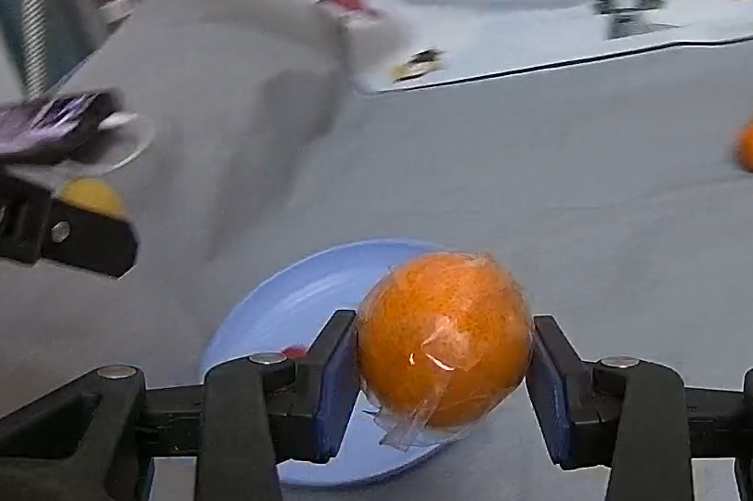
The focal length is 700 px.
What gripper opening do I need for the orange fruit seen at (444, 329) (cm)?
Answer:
3.2 centimetres
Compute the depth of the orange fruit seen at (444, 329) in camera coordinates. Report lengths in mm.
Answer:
124 millimetres
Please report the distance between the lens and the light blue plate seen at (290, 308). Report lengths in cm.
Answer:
48.2 centimetres
